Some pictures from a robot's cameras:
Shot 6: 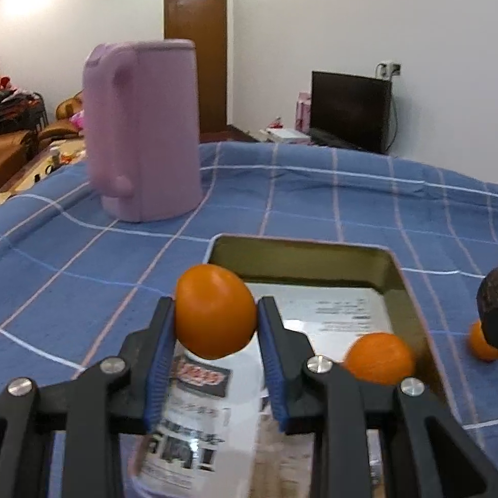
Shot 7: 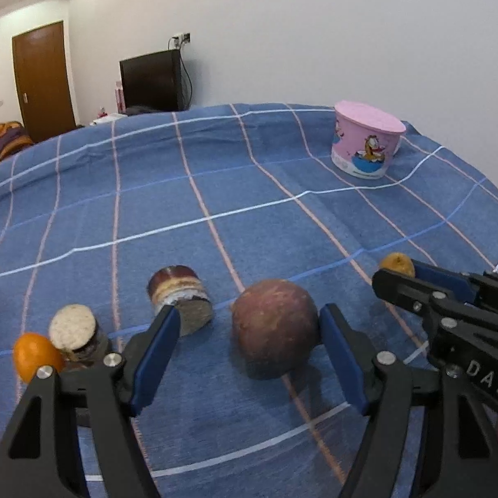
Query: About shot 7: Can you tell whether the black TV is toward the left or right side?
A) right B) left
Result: B) left
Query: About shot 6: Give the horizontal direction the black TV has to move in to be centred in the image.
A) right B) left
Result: B) left
